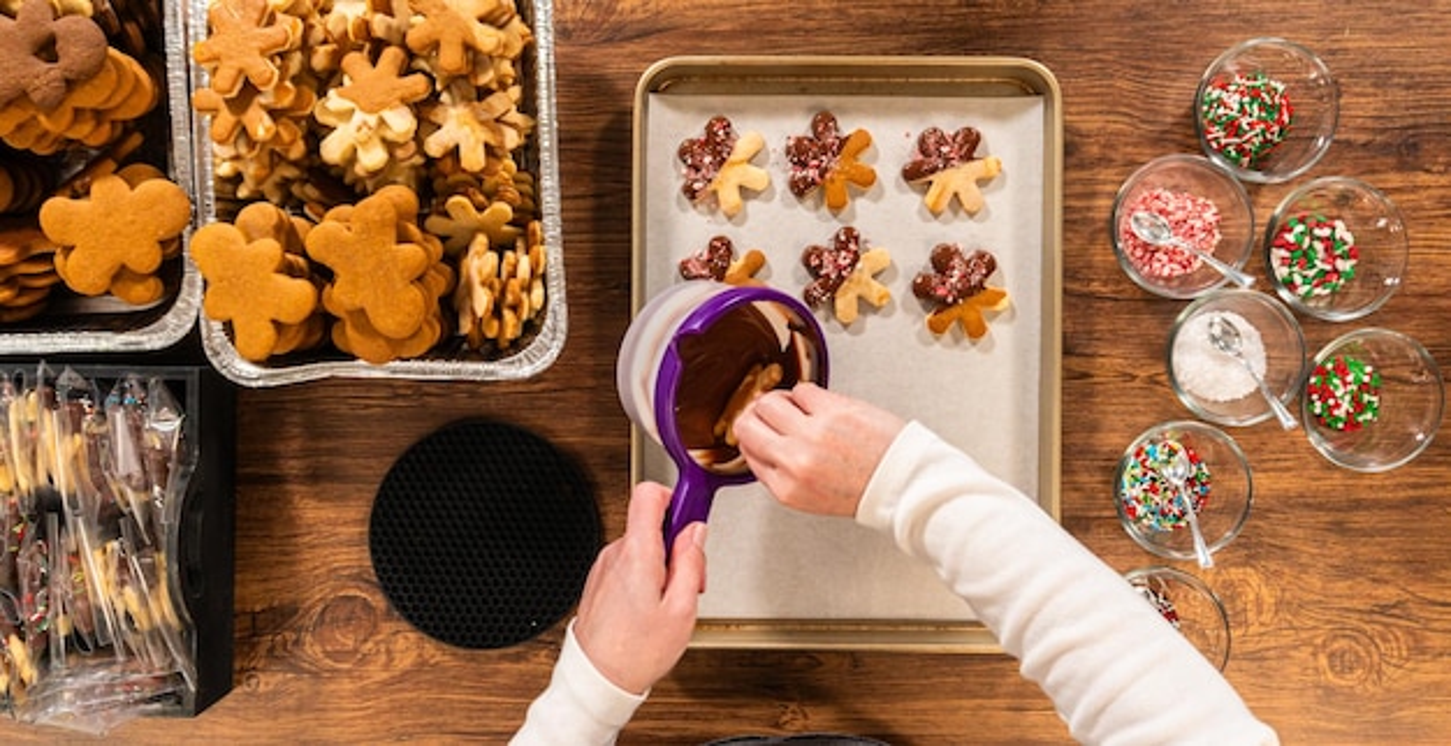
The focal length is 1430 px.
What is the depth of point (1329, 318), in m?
1.162
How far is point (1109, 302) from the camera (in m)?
1.169
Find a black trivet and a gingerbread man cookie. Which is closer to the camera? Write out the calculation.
Black trivet: pixel (483, 534), depth ≈ 115.4 cm
Gingerbread man cookie: pixel (374, 267), depth ≈ 95.9 cm
Depths: 95.9 < 115.4
Closer to the camera: gingerbread man cookie
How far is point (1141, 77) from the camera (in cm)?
116.1
